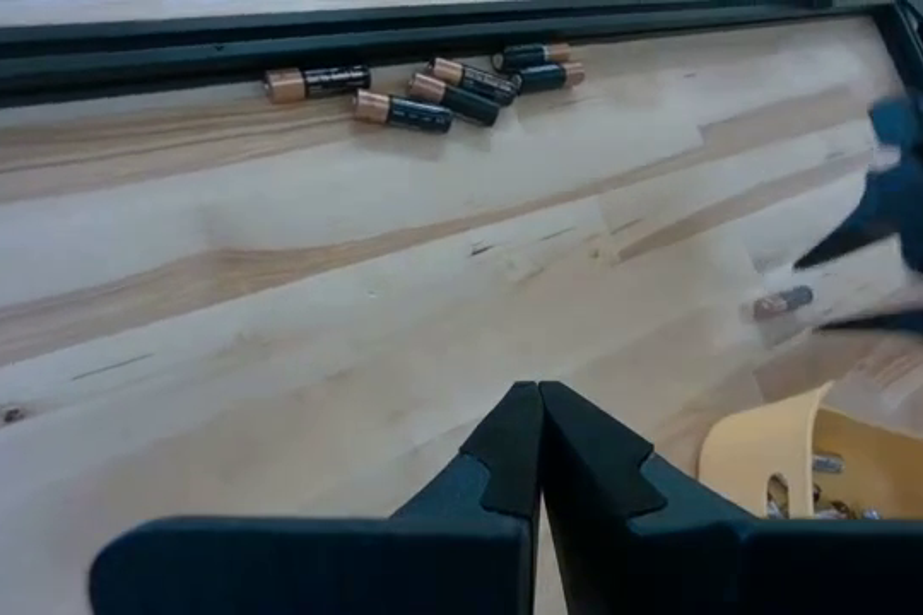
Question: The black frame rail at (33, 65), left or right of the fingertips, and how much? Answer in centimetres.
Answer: My estimate is 18.3 centimeters left.

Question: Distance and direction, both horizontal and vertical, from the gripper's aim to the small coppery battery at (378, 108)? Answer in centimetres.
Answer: 6.7 centimeters left and 5.7 centimeters up to line up with the small coppery battery at (378, 108).

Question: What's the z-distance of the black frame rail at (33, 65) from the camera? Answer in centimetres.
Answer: I'd say 20.5 centimeters.

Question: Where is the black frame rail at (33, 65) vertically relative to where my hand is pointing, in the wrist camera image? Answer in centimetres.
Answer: Moving 7.2 centimeters up aligns it.

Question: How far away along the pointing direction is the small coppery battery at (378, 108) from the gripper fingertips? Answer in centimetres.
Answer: About 18.8 centimeters, forward only.

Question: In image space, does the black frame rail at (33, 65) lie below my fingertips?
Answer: No.

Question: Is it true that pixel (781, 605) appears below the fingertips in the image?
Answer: Yes.

